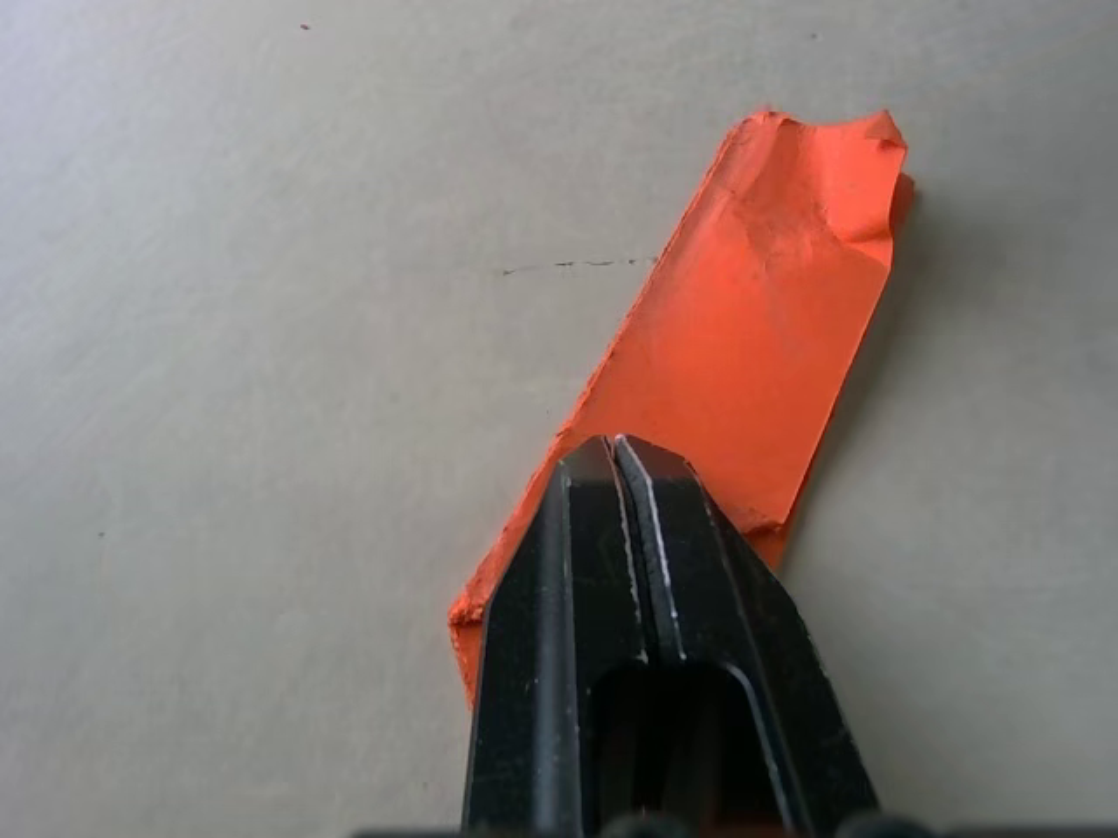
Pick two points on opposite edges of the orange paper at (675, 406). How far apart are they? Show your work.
Actual span ~ 3.7 cm
Edge pixels: (600, 363), (804, 482)
Apparent span = sqrt((804 - 600)**2 + (482 - 363)**2) = 236 px
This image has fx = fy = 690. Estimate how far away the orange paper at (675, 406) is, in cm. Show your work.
Depth = focal length * actual span / apparent span = 690 * 3.7 / 236 = 10.8 cm
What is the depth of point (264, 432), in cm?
11.5
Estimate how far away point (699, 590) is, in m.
0.063
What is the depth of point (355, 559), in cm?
10.4
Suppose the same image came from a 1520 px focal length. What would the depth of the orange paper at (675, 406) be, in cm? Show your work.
Depth = focal length * actual span / apparent span = 1520 * 3.7 / 236 = 23.8 cm
